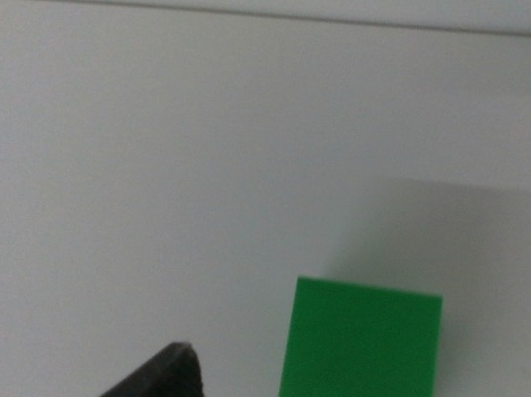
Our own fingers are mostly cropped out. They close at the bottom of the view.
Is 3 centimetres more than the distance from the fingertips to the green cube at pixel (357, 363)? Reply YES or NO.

NO

